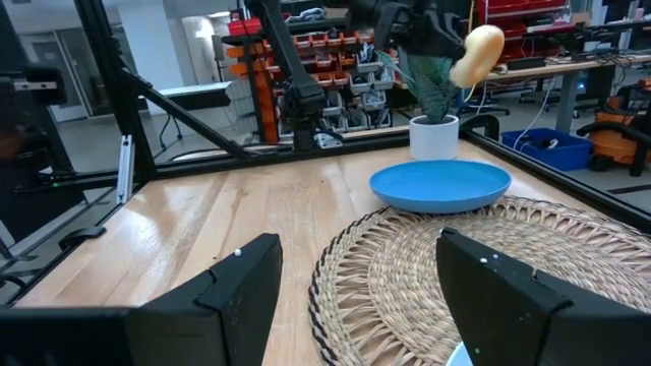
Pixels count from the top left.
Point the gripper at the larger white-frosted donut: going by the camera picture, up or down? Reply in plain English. In the gripper's camera frame, the direction toward the larger white-frosted donut is up.
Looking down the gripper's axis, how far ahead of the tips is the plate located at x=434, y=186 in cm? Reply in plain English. The along-axis distance from the fingertips to the plate located at x=434, y=186 works out to 38.4cm.
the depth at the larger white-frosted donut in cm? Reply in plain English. The range from the camera to the larger white-frosted donut is 43.7cm.
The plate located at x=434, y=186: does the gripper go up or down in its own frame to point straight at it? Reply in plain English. In the tool frame, pointing straight at the plate located at x=434, y=186 requires the gripper to move down.
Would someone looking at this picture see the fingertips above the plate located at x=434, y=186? No.
